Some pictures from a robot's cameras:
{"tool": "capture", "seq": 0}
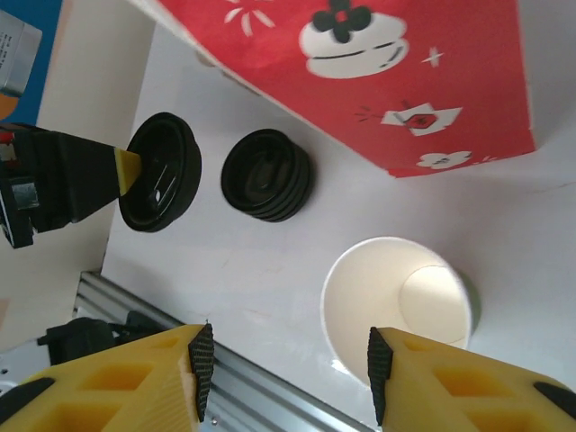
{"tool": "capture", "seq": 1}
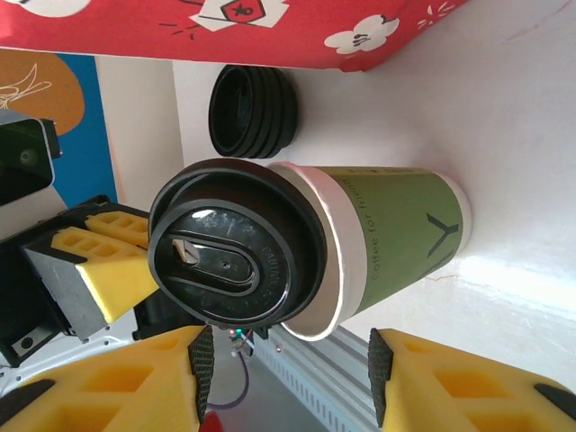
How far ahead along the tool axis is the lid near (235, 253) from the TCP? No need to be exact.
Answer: About 58 mm.
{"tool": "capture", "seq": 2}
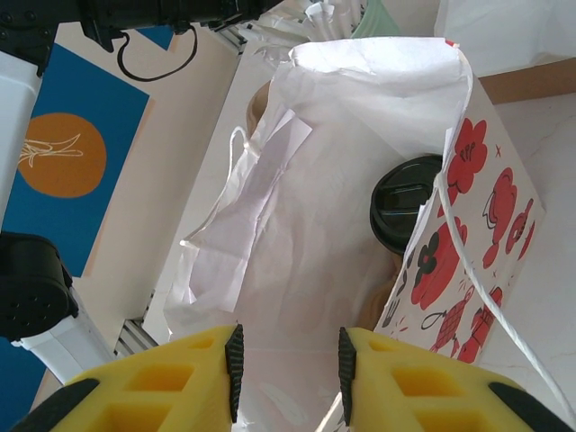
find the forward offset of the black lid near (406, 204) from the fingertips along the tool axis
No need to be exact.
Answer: About 193 mm.
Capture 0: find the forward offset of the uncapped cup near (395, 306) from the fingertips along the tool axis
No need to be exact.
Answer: About 162 mm.
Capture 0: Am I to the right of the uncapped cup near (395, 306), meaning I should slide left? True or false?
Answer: False.
